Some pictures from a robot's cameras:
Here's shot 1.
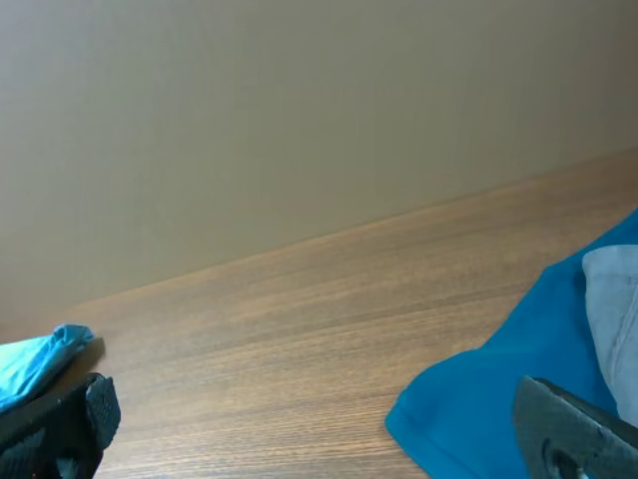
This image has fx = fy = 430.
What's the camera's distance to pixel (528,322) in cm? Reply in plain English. Approximately 33.3cm.
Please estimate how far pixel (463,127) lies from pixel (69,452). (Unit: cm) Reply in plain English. Approximately 54.9cm.
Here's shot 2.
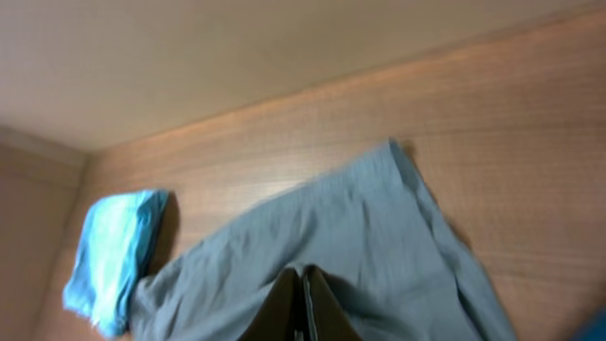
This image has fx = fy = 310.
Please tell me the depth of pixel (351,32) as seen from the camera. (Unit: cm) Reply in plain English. 31.6cm or so.
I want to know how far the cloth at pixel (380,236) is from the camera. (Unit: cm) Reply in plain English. I'd estimate 31.9cm.
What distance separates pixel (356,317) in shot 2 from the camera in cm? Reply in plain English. The camera is 30.7cm from pixel (356,317) in shot 2.
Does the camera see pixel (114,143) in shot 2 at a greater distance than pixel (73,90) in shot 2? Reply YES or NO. YES
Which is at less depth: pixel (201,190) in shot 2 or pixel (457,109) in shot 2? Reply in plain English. Pixel (457,109) in shot 2 is the nearer one.
